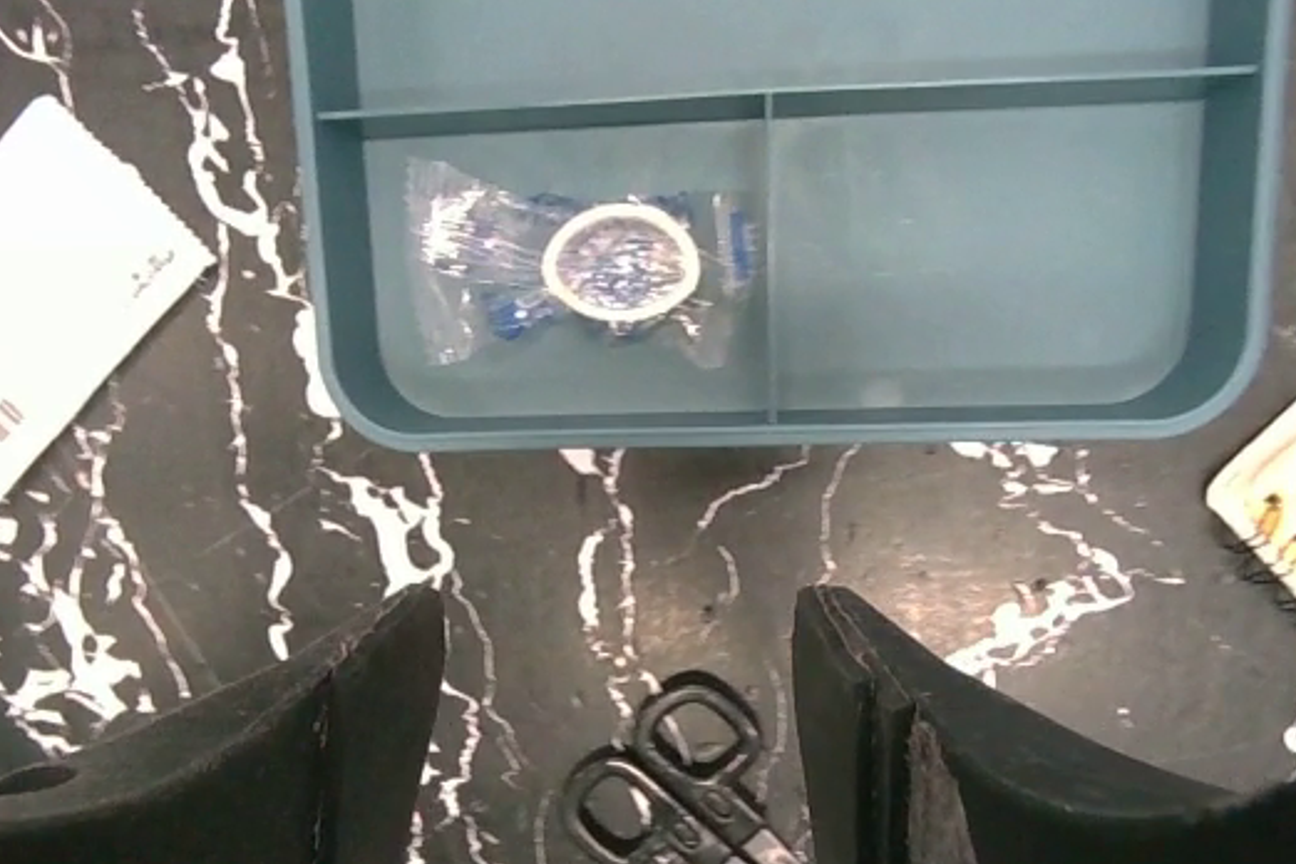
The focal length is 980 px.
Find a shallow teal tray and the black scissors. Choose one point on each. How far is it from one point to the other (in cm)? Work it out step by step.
Shallow teal tray: pixel (991, 100), depth: about 23.1 cm
Black scissors: pixel (703, 820), depth: about 27.3 cm
Difference in the image plane: about 19.6 cm
Depth difference = 27.3 - 23.1 = 4.2 cm
Distance = sqrt(difference in the image plane^2 + depth difference^2) = sqrt(19.6^2 + 4.2^2) = 20.0 cm
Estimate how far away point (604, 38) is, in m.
0.237
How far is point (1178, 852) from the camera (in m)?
0.046
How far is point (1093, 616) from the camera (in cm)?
25.4
